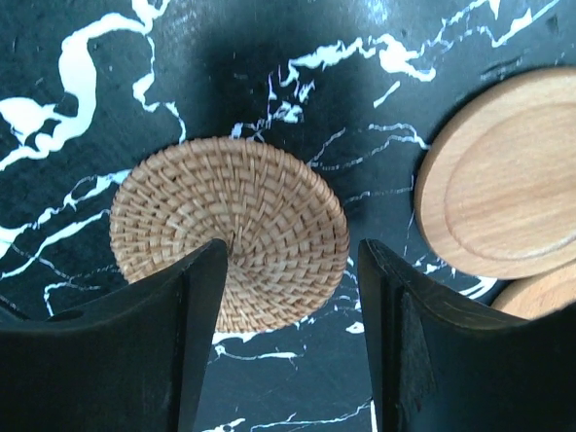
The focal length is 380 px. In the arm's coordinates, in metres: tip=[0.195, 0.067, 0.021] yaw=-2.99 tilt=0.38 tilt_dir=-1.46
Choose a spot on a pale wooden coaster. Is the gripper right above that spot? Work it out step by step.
Pale wooden coaster: pixel (525, 174)
Where the gripper would land: (291, 237)
Error right in the picture ≈ 0.088 m
Error up in the picture ≈ 0.028 m
Picture right, in the arm's axes = (cos(yaw), sin(yaw)) = (cos(-2.99), sin(-2.99)) = (-0.989, -0.151)
Picture up, in the arm's axes = (-sin(yaw), cos(yaw)) = (0.151, -0.989)
Move = error right * picture right + error up * picture up = 0.088 * (-0.989, -0.151) + 0.028 * (0.151, -0.989) = (-0.083, -0.041) m
New position = tip + move = (0.195, 0.067) + (-0.083, -0.041) = (0.112, 0.026) m
Distance to move = sqrt((-0.083)^2 + (-0.041)^2) = 0.093 m
Lined up (within 0.02 m)? 0.093 >= 0.02, so no
